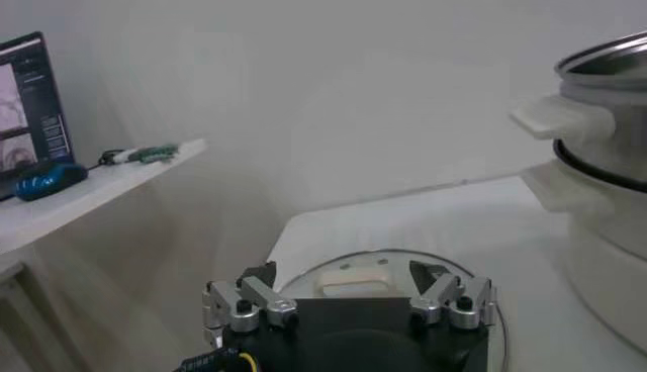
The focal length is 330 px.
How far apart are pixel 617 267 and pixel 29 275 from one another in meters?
1.310

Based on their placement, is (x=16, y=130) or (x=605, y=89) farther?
(x=16, y=130)

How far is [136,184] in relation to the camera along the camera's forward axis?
1.355 feet

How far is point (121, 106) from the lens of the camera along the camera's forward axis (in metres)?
0.716

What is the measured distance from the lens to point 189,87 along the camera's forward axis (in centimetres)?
67.4

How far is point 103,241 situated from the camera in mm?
866

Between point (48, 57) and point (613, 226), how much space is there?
2.778 ft

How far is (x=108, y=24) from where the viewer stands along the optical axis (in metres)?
0.658

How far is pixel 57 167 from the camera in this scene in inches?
16.84

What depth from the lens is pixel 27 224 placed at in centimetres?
29.7

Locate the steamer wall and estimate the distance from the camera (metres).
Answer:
[607, 153], 0.230 metres

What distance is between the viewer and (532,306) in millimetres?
327

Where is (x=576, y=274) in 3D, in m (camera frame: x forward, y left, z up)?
(0.310, -0.237, -0.078)

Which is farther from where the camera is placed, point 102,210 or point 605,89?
point 102,210

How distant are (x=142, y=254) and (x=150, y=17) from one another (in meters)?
0.562

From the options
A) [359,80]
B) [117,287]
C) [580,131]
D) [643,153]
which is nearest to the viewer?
[643,153]

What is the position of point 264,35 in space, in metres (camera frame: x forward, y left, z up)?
(0.611, 0.109, 0.286)

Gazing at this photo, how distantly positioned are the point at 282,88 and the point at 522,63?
1.373 feet
